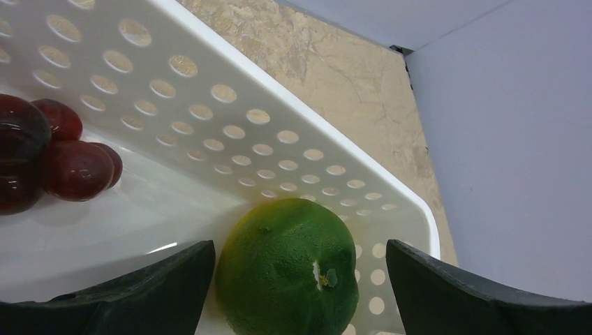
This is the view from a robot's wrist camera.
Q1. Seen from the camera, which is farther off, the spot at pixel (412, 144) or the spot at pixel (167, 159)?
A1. the spot at pixel (412, 144)

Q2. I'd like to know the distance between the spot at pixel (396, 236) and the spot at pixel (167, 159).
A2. 127 millimeters

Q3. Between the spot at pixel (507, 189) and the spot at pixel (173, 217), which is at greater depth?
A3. the spot at pixel (507, 189)

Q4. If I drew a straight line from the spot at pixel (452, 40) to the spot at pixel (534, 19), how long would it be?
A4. 96 millimeters

